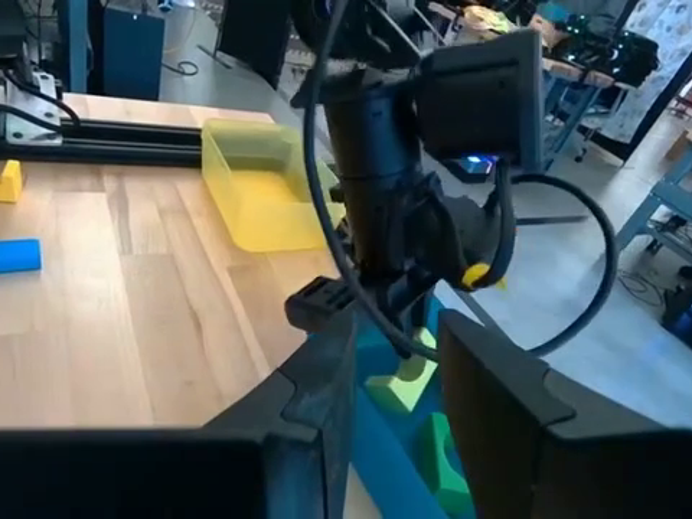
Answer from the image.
Q: depth of the point at (464, 56)
A: 26 cm
Q: distance camera the point at (178, 248)
A: 46 cm
Q: How far from the camera would you say the point at (594, 185) is?
A: 395 cm
Q: Is the camera more than 420 cm away from the point at (542, 196)? True or false?
A: false
Q: At what distance from the camera does the point at (535, 263) appear?
A: 256 cm
